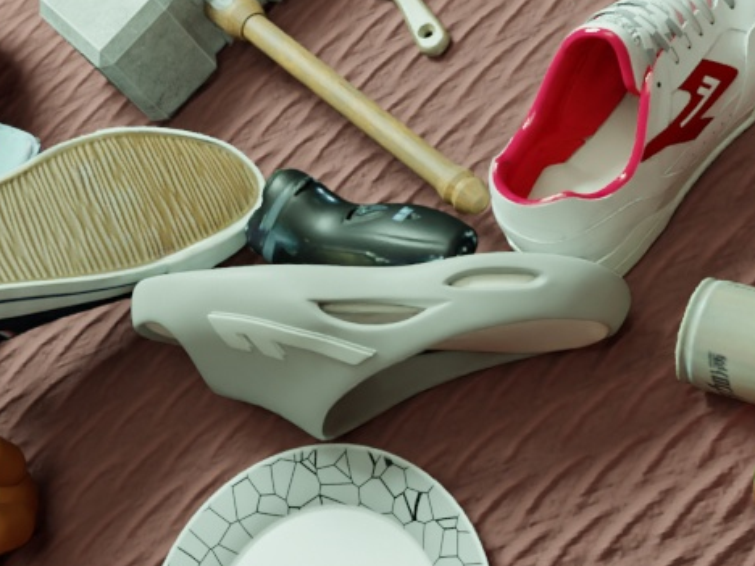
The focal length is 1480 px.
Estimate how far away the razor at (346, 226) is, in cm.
79.6
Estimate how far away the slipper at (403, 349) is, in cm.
75.2
